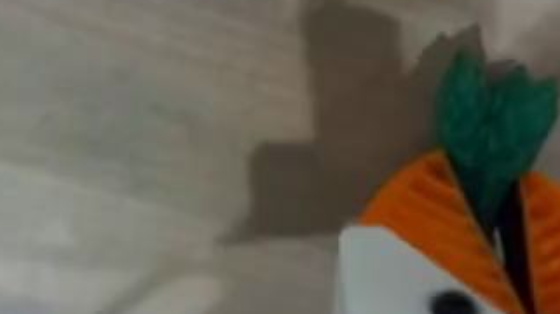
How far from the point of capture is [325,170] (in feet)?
0.677

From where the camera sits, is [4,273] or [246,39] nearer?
[246,39]

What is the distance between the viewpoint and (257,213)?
0.211 m

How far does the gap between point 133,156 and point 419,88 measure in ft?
0.299

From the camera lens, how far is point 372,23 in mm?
187

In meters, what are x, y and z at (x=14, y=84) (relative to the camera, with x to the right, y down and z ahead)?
(-0.074, -0.020, 0.184)

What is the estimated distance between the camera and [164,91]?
18.9cm

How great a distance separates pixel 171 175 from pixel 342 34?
69 mm

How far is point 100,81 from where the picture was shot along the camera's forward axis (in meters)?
0.186

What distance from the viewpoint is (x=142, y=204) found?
0.671ft

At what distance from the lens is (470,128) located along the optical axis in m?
0.187

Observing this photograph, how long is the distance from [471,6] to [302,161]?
0.071 metres

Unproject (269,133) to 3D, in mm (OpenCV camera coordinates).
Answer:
(-3, -7, 199)

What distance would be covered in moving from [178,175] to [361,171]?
0.059m

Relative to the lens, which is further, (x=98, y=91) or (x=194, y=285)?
(x=194, y=285)

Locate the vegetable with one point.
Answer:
(498,124)

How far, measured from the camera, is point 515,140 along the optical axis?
0.182 metres
